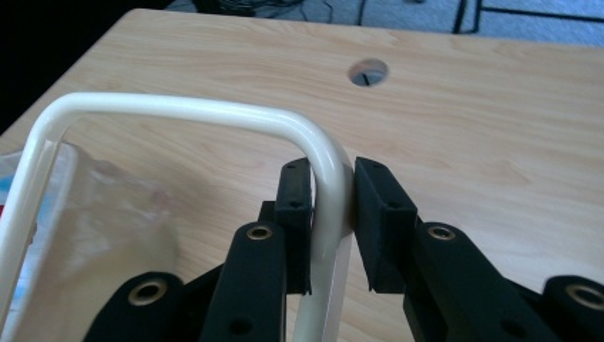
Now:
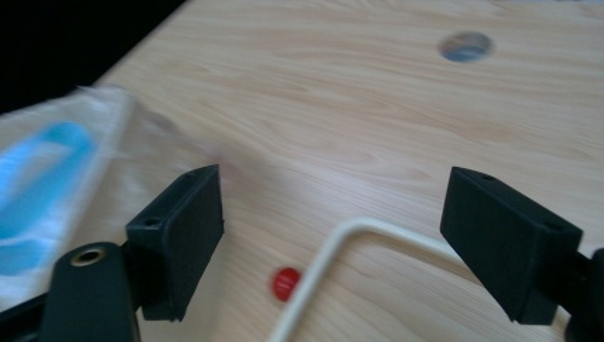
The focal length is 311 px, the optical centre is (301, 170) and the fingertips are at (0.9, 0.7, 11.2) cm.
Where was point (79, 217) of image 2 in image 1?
[40, 264]
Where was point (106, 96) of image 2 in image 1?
[58, 151]
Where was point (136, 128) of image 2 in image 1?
[85, 179]
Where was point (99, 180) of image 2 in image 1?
[55, 229]
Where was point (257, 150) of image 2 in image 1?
[197, 171]
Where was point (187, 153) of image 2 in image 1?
[132, 193]
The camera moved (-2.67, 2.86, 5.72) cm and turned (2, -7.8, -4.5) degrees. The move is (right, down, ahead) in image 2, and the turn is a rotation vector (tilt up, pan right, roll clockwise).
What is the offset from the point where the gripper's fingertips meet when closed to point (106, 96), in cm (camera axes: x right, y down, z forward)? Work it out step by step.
Match in image 1: (58, 151)
Lens distortion: small
Corrected for the turn = (58, 151) rotated by (-2, 7.8, 4.5) degrees = (122, 147)
Parallax in y = 147 − 96 = 51 px
Pixels from centre = 147 − 170 = -23 px
Depth = (focal length × move down − pixels from centre × move ahead) ÷ parallax = (311 × 2.86 − (-23) × 5.72) ÷ 51 = (889.46 − (-131.56)) ÷ 51 = 1021.02 ÷ 51 = 20.0 cm
Right of the camera ≈ -12.7 cm
Down from the camera ≈ -4.8 cm
Offset = (right, down, depth) − fingertips = (-12.7, -4.8, 20.0) − (0.9, 0.7, 11.2) = (-13.6, -5.5, 8.8) cm
If I closed now, would that point be between the fingertips? no
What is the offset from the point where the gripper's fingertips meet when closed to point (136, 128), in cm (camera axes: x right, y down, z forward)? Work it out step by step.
Match in image 1: (85, 179)
Lens distortion: small
Corrected for the turn = (85, 179) rotated by (-2, 7.8, 4.5) degrees = (142, 175)
Parallax in y = 175 − 128 = 47 px
Pixels from centre = 175 − 170 = 5 px
Depth = (focal length × move down − pixels from centre × move ahead) ÷ parallax = (311 × 2.86 − 5 × 5.72) ÷ 47 = (889.46 − 28.6) ÷ 47 = 860.86 ÷ 47 = 18.3 cm
Right of the camera = (x − centre x) × depth ÷ focal length = (136 − 301) × 18.3 ÷ 311 = -9.7 cm
Down from the camera = (y − centre y) × depth ÷ focal length = (128 − 170) × 18.3 ÷ 311 = -2.5 cm
Offset = (right, down, depth) − fingertips = (-9.7, -2.5, 18.3) − (0.9, 0.7, 11.2) = (-10.6, -3.2, 7.1) cm
If I closed now, would that point be between the fingertips? no
